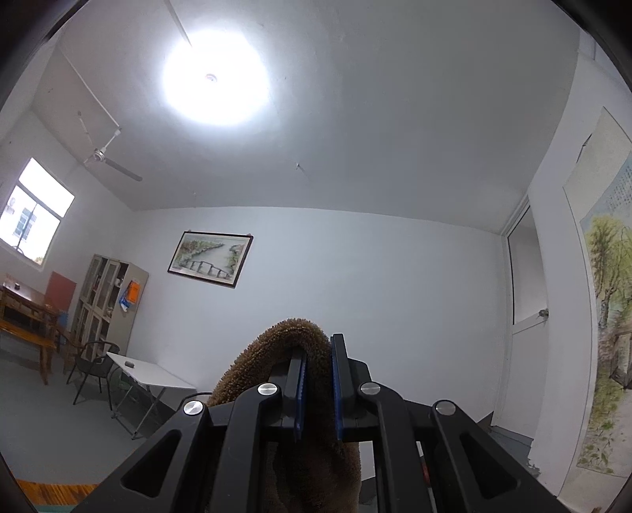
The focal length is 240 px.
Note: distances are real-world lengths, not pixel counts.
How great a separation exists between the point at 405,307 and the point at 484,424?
138.2cm

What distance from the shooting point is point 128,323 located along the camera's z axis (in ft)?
8.31

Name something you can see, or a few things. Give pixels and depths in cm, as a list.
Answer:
- garment (284, 336): 10.2 cm
- white table (145, 371): 183.2 cm

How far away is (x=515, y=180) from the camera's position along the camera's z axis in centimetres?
145.2

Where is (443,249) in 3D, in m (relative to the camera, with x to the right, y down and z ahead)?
(1.245, -0.300, 2.248)

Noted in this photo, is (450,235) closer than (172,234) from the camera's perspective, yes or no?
Yes

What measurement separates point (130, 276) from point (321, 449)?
3573mm

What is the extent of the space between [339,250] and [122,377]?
317.5 cm

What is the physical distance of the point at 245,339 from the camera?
2.26 metres

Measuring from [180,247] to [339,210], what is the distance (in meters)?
2.17

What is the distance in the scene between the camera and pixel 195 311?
8.169 feet

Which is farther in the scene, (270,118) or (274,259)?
(274,259)

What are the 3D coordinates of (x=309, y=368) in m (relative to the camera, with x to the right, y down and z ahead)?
(-0.005, 0.038, 0.099)

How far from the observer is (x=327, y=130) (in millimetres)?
1631

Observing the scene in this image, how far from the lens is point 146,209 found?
11.372 feet

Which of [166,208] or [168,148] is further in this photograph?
[166,208]

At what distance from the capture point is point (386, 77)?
1.07 meters

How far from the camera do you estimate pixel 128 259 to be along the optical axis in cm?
314.0
